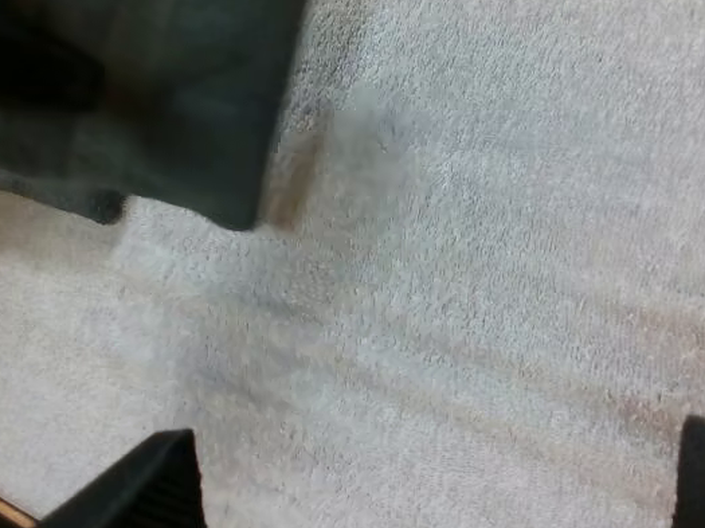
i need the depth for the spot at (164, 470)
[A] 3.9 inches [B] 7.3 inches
A
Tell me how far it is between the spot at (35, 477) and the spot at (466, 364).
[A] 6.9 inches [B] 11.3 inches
B
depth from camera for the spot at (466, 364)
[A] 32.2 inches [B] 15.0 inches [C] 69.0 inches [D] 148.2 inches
B
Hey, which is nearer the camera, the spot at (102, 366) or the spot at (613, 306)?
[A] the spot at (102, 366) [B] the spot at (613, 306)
B
